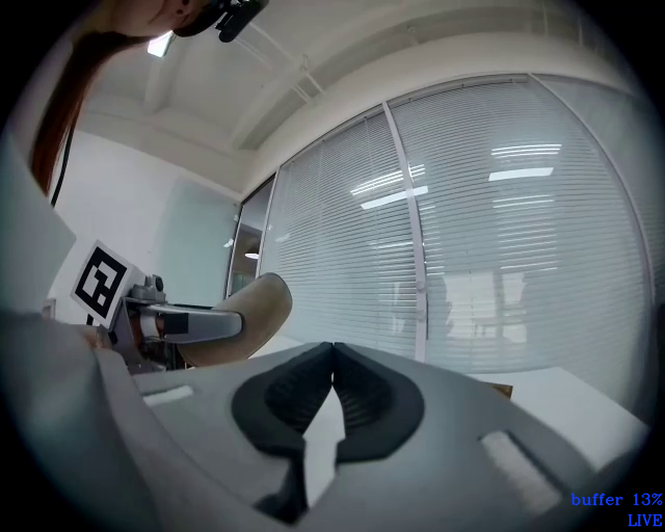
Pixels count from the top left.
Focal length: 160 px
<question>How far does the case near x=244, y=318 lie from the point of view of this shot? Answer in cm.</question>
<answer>16.1 centimeters</answer>
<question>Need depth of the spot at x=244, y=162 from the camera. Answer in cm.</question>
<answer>210.0 centimeters</answer>
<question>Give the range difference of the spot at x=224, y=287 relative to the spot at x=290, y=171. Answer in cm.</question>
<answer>42.0 centimeters</answer>
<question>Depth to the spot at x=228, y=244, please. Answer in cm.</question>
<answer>176.0 centimeters</answer>
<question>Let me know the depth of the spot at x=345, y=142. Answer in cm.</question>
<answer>92.4 centimeters</answer>
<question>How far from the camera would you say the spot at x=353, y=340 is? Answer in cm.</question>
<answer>61.0 centimeters</answer>
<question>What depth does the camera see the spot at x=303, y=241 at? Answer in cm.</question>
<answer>92.6 centimeters</answer>
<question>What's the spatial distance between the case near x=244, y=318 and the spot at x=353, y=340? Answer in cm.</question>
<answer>55.1 centimeters</answer>
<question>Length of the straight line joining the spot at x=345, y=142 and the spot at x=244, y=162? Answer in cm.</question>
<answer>208.4 centimeters</answer>
